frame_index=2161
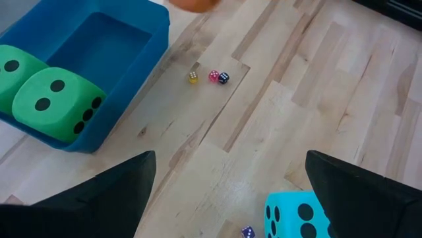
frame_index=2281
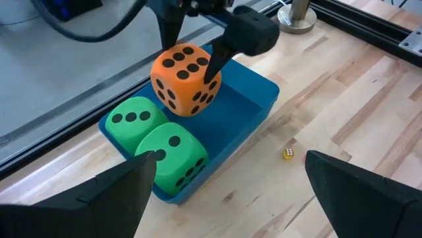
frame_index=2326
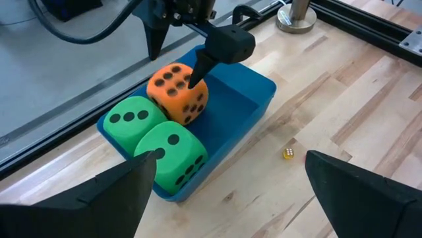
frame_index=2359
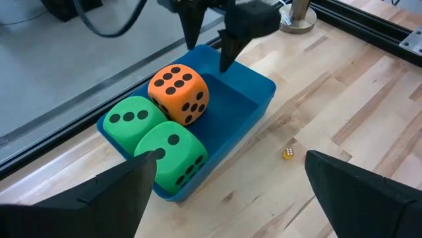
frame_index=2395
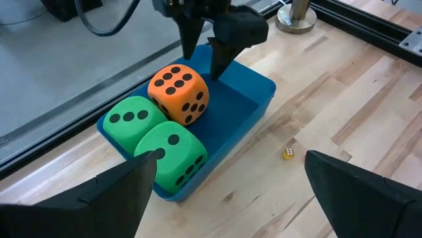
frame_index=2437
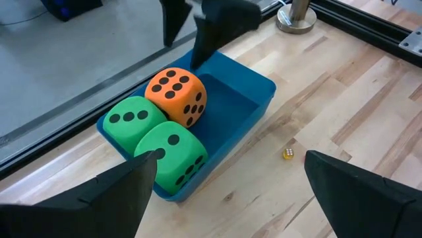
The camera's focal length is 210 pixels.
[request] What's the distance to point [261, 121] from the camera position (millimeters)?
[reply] 400 mm
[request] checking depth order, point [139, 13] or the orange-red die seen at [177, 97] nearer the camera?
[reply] The orange-red die seen at [177, 97]
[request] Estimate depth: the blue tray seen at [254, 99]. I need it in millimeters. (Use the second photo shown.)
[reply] 419 mm
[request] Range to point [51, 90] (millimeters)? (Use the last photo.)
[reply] 1694 mm
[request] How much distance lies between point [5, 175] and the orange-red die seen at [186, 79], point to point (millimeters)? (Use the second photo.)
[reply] 376 mm
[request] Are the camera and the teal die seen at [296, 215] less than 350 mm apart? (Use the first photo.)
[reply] Yep
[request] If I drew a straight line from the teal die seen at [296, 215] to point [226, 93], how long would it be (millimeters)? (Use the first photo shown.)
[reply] 211 mm
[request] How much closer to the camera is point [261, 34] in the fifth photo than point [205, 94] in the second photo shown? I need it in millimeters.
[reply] 55 mm
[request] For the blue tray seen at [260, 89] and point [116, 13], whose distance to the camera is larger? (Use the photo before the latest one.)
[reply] Point [116, 13]
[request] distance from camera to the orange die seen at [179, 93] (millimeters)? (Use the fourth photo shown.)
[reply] 337 mm
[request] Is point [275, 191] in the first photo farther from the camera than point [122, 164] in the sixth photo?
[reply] Yep
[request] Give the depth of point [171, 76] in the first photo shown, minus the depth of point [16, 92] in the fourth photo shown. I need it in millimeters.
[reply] -1335 mm
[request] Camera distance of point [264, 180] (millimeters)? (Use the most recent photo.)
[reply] 340 mm
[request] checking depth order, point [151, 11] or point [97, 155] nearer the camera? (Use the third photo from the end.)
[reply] Point [97, 155]
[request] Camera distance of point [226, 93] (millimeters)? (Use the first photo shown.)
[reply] 362 mm
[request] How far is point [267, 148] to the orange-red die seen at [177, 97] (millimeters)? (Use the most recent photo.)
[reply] 176 mm
